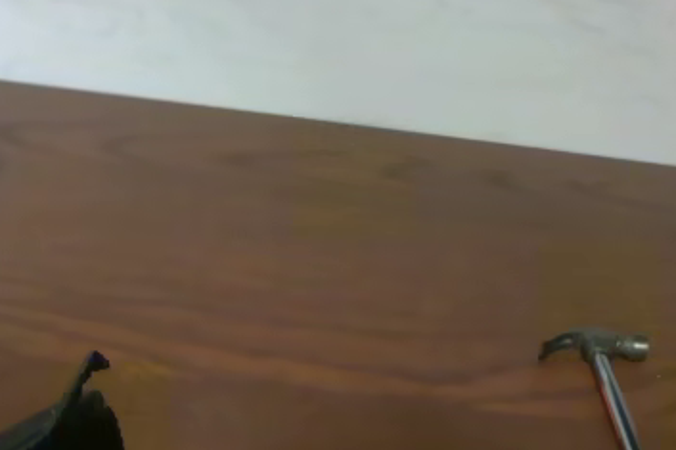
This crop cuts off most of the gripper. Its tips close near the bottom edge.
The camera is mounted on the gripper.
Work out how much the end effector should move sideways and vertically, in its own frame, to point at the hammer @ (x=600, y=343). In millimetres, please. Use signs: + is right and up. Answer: (112, -153)
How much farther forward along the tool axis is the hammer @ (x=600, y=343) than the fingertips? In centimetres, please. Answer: 23.3
